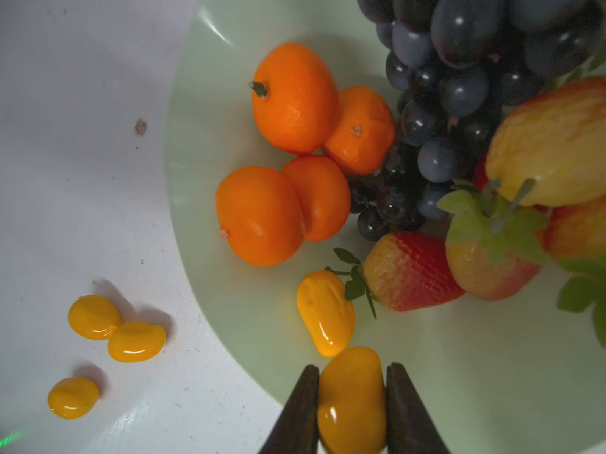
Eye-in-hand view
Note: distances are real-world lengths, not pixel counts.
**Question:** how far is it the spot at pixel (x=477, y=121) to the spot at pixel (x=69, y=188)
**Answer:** Roughly 27.7 cm.

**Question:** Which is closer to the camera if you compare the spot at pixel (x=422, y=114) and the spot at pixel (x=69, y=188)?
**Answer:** The spot at pixel (x=422, y=114).

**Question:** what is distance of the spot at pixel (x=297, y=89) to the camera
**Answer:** Roughly 10.4 cm from the viewpoint.

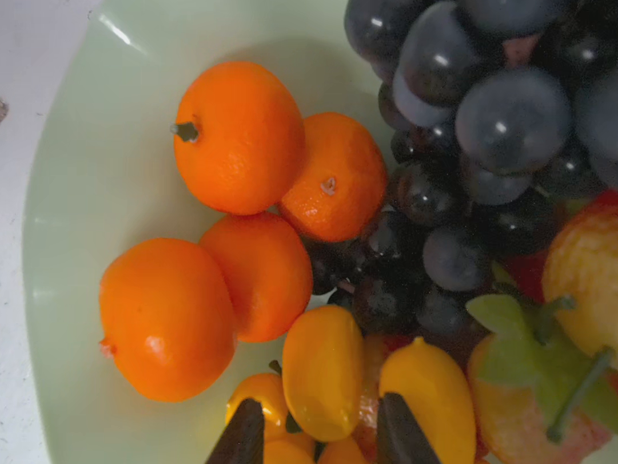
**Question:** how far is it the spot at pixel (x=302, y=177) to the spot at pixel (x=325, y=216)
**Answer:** Roughly 1.3 cm.

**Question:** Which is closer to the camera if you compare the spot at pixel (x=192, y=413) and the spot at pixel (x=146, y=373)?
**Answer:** The spot at pixel (x=146, y=373).

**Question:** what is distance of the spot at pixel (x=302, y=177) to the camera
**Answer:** Roughly 11.8 cm from the viewpoint.

